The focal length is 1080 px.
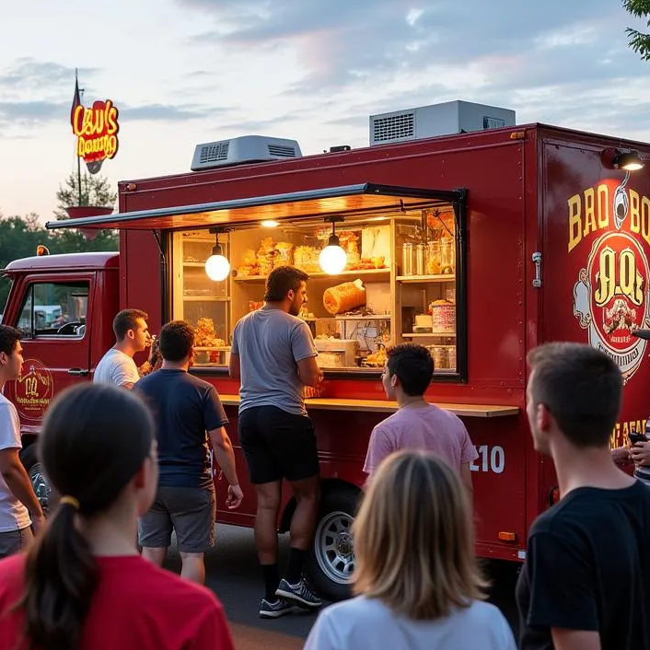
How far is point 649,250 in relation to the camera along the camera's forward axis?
306 inches

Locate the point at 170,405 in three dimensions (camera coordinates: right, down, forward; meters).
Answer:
(-0.93, 0.49, 6.49)

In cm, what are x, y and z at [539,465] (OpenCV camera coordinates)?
(131, 86, 662)

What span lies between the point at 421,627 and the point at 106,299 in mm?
7898

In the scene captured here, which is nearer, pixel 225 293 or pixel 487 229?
pixel 487 229

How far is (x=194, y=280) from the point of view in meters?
9.51

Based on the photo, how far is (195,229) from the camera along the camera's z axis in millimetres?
9150

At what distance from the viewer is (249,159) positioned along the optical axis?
8608 mm

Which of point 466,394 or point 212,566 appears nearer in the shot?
point 466,394

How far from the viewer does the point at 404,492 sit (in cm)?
221

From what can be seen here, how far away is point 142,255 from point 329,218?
1.72 metres

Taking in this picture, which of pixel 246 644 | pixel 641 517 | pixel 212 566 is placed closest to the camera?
pixel 641 517

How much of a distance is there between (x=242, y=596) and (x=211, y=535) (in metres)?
1.32

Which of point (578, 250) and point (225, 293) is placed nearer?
point (578, 250)

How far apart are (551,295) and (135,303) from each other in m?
3.92

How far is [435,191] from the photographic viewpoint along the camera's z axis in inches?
279

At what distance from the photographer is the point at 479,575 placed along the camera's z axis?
7.45 feet

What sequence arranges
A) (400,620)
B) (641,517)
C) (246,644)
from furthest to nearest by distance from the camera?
(246,644)
(641,517)
(400,620)

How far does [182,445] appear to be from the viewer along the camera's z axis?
21.2ft

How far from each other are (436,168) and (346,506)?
239 cm

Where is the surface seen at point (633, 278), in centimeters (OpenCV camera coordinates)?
(214, -32, 759)

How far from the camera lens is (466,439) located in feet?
19.3

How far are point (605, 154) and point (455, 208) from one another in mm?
1079
